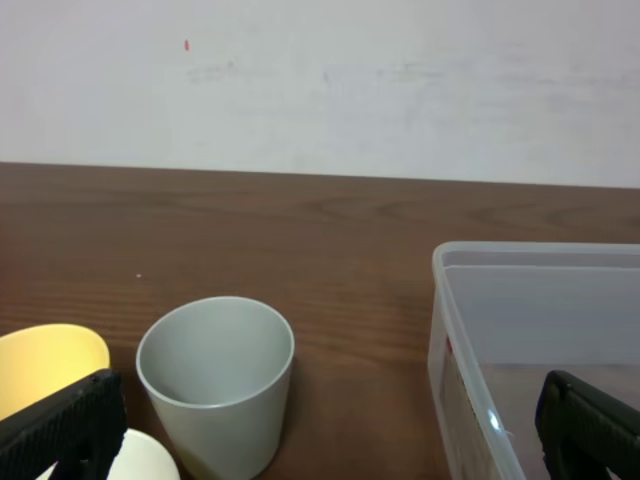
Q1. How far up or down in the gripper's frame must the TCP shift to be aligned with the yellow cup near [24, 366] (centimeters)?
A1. Move 8.8 cm down.

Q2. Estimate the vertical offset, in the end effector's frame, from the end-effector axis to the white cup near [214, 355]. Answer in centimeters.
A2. You'd move 10.8 cm down.

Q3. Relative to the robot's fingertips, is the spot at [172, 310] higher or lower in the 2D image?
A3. The spot at [172, 310] is higher in the 2D image.

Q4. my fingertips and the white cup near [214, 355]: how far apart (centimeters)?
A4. 18.7 cm in a straight line.

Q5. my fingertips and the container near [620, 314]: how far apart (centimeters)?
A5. 31.0 cm in a straight line.

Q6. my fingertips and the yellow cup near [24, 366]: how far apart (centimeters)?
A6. 21.1 cm in a straight line.

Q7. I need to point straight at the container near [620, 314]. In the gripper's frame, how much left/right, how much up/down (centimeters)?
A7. You'd move 21.6 cm right and 11.6 cm down.

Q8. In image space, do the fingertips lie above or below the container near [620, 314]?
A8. In the photo, the fingertips are below the container near [620, 314].

